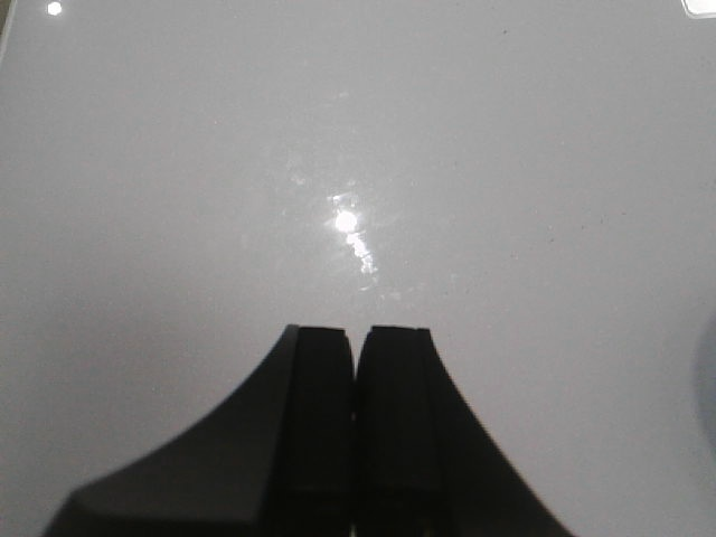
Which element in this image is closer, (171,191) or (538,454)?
(538,454)

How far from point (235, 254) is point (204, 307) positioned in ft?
0.148

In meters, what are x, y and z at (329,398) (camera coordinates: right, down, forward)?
(-0.005, 0.025, 0.090)

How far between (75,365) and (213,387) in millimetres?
101

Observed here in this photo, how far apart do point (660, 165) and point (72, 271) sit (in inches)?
17.77

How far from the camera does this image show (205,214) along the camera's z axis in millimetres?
430

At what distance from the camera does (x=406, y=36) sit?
49.2 cm

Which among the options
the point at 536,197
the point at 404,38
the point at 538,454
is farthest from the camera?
the point at 404,38

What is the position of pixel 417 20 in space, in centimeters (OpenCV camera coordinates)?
(5.3, -20.1, 49.8)

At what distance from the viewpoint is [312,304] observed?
391 mm

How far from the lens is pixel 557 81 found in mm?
458

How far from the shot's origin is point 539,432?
34.4 centimetres

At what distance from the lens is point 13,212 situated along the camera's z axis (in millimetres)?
445

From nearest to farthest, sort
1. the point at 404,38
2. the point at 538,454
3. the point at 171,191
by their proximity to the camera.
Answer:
the point at 538,454 < the point at 171,191 < the point at 404,38

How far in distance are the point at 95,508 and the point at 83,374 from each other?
36.4cm

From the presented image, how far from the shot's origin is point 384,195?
42.5 cm

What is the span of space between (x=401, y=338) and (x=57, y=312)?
0.373 meters

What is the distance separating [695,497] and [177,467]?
35.5 centimetres

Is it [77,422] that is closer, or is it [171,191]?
[77,422]

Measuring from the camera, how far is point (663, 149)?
423mm

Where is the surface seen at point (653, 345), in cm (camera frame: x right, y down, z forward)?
(19.2, 6.6, 36.1)

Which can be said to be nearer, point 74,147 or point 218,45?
point 74,147

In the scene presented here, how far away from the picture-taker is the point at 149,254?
0.419 metres
